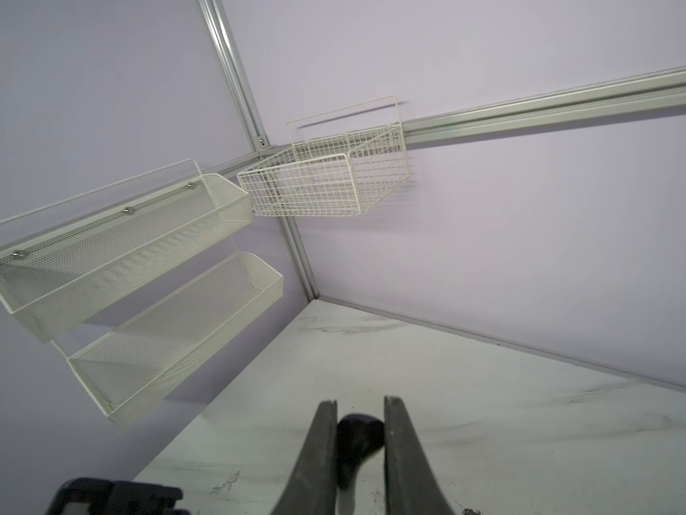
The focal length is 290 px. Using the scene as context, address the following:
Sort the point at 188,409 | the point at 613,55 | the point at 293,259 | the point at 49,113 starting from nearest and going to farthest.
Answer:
the point at 613,55
the point at 49,113
the point at 188,409
the point at 293,259

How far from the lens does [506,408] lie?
44.0cm

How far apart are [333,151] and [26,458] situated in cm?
67.7

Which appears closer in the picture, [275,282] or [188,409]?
[275,282]

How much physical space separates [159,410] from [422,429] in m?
0.517

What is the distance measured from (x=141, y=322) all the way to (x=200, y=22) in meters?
0.559

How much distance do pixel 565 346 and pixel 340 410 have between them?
0.412 meters

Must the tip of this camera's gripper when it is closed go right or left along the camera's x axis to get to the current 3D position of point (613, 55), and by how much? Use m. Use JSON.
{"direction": "right", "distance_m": 0.283}

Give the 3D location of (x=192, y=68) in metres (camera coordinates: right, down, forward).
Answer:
(-0.301, -0.353, 0.588)

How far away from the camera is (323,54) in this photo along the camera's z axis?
1.628ft

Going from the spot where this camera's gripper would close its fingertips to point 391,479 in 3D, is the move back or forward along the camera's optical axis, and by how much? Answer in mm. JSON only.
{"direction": "back", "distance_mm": 27}

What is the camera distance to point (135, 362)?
21.16 inches

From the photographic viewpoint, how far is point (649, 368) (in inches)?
16.71

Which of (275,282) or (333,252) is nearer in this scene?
(275,282)

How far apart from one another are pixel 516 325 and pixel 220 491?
570 millimetres

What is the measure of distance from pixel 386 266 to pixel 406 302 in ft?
0.315

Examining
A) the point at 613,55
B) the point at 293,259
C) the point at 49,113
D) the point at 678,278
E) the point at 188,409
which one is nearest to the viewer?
the point at 613,55

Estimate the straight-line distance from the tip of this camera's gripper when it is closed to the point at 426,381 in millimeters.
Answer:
478

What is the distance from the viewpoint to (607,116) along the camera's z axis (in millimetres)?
316

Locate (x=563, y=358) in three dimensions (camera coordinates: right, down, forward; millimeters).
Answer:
(383, 163, 484)

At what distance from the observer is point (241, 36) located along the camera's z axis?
593mm

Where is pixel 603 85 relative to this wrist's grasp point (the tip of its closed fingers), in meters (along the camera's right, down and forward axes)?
(0.277, -0.222, 0.197)

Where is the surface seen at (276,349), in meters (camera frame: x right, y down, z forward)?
(-0.159, 0.207, 0.715)

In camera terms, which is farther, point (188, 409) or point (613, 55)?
point (188, 409)

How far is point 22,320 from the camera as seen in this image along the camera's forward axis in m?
0.342

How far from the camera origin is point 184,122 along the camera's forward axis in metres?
0.586

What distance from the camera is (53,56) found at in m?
0.445
